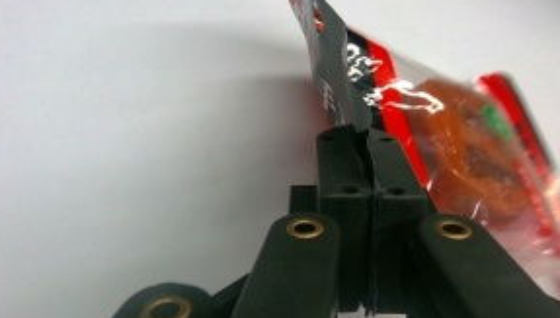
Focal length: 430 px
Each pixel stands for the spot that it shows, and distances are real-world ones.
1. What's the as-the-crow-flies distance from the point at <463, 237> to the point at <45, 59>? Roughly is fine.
~146 millimeters
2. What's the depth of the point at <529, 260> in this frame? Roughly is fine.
~135 millimeters
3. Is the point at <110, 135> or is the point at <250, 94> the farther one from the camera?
The point at <250, 94>
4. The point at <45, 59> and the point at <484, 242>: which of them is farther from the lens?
The point at <45, 59>
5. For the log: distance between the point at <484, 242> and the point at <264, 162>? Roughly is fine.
~91 millimeters
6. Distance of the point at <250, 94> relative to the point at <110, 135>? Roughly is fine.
~53 millimeters
